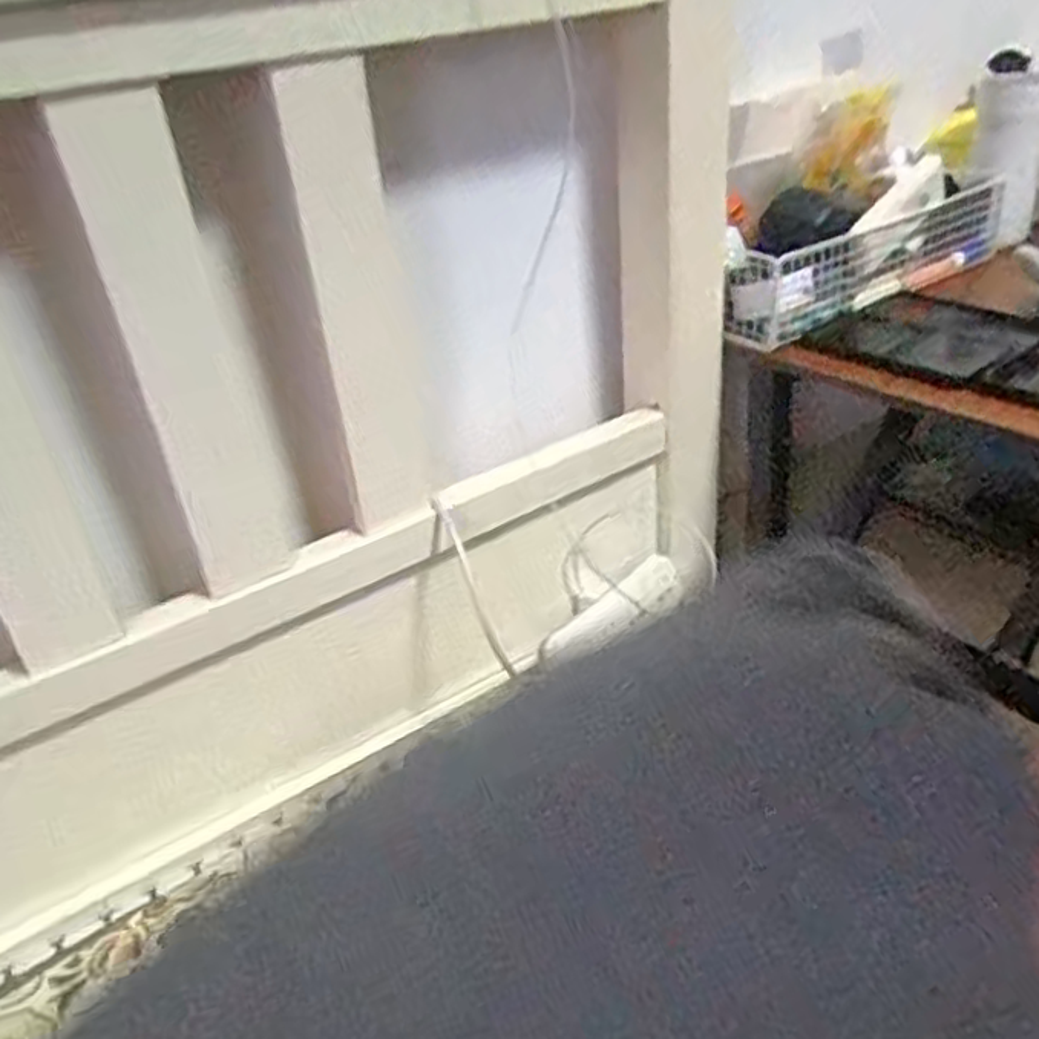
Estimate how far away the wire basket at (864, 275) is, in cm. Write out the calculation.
Endpoints: (723, 312), (997, 231)
Real span ~ 28.9 cm
Span in the image = sqrt((997 - 723)**2 + (312 - 231)**2) = 286 px
Focal length ~ 920 px
Depth = focal length * real span / span in the image = 920 * 28.9 / 286 = 93.0 cm
